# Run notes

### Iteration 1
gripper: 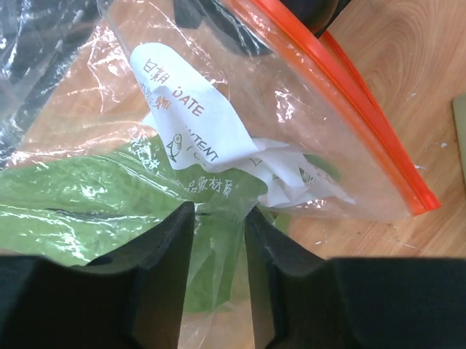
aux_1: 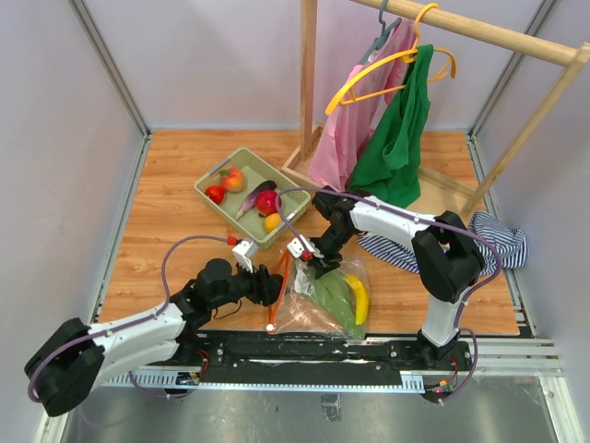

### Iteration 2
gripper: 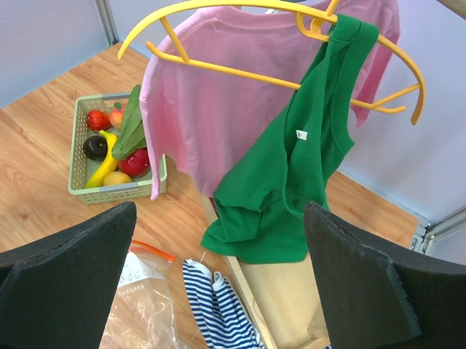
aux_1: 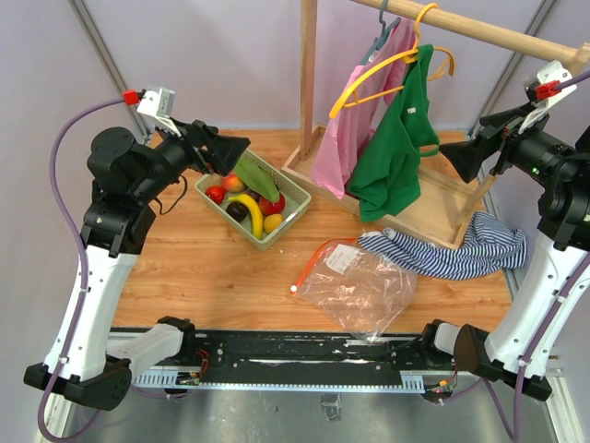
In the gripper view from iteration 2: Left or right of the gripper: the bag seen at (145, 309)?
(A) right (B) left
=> (B) left
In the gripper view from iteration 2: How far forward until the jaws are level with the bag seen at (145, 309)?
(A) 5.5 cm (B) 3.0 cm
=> (A) 5.5 cm
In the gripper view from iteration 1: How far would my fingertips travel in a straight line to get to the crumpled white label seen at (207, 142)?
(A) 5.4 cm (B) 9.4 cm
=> (A) 5.4 cm
